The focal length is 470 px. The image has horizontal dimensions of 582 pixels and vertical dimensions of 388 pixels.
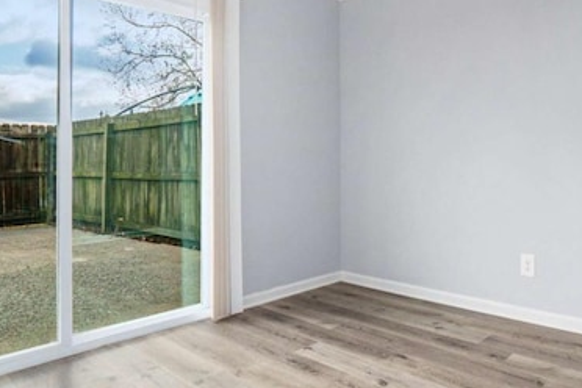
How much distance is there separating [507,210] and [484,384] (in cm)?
131

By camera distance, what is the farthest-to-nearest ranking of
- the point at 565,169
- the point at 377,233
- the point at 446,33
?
the point at 377,233 > the point at 446,33 > the point at 565,169

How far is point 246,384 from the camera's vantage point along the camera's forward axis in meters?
2.60

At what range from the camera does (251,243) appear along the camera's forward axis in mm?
3814

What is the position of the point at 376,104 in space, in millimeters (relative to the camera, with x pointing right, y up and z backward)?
(769, 808, -4042)

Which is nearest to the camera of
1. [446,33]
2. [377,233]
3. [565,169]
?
[565,169]

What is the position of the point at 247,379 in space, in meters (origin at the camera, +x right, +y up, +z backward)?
(-0.20, -0.97, -2.65)

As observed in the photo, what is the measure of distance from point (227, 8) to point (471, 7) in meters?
1.85

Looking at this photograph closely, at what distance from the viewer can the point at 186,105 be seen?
358cm

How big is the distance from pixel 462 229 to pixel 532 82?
1224mm

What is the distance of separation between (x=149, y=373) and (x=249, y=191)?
1443 millimetres

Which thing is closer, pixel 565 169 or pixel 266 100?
pixel 565 169

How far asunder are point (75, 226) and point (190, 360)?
3.49 ft

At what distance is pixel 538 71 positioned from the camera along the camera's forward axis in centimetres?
292

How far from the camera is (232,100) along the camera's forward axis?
3577mm

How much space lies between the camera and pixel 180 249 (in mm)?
3679

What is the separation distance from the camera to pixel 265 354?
2.95 metres

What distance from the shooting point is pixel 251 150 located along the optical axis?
3773mm

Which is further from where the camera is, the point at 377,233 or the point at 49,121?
the point at 377,233

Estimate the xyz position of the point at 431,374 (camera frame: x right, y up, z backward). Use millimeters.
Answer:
(765, -968, -2524)

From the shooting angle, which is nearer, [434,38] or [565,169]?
[565,169]

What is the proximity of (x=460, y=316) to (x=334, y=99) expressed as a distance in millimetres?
2212

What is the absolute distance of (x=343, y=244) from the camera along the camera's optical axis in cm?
444
